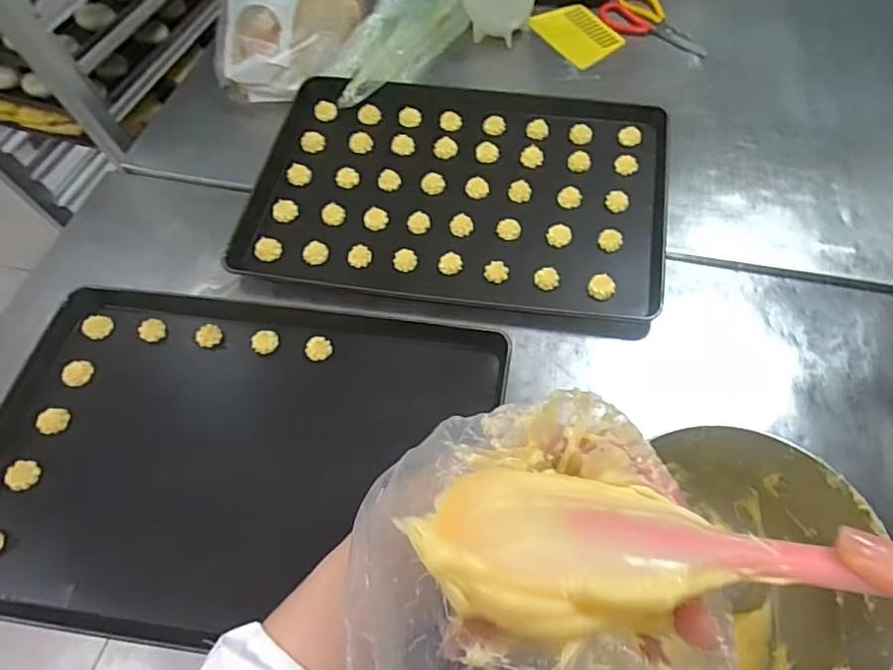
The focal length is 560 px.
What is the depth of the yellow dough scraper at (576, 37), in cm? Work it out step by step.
Edges: (529, 19), (625, 43)
Actual size ≈ 18.1 cm
Apparent size = √((625 - 529)² + (43 - 19)²) = 99 px
Depth = focal length · actual size / apparent size = 560 · 18.1 / 99 = 102.4 cm
